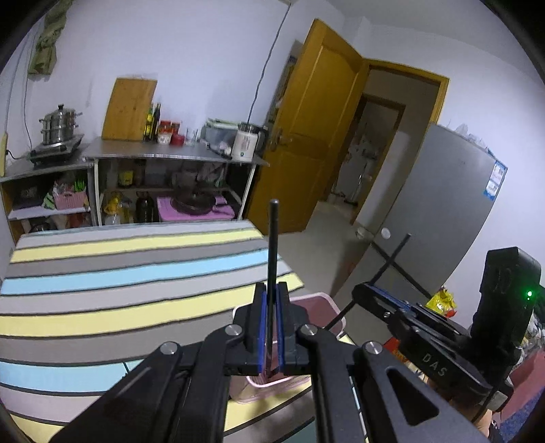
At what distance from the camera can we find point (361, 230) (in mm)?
2739

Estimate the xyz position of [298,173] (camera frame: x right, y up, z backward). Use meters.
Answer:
(0.251, 0.500, -1.718)

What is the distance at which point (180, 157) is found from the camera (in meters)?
1.017

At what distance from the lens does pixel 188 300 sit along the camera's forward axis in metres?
0.362

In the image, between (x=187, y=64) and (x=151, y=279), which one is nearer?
(x=151, y=279)

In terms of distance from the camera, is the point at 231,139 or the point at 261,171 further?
the point at 261,171

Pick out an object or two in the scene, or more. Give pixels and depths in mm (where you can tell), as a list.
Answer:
- grey fridge (442,211): 741 mm
- black chopstick (273,245)
- yellow door (313,136): 1545 mm
- striped tablecloth (119,272): 345 mm
- pink holder (324,306): 292 mm

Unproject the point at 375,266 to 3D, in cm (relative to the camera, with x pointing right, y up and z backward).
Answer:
(60.1, -19.0, -106.6)

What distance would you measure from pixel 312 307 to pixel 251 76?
65.66 inches

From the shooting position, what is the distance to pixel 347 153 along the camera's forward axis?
3212mm

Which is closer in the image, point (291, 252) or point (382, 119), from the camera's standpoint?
point (291, 252)

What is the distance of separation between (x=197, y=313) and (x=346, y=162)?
140.38 inches

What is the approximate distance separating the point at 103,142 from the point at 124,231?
0.974m

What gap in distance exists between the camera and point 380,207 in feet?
8.401

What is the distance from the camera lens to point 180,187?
1.368 metres

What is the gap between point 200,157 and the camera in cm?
109.3

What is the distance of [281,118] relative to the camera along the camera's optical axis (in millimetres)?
1296

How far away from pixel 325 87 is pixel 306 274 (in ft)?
4.939
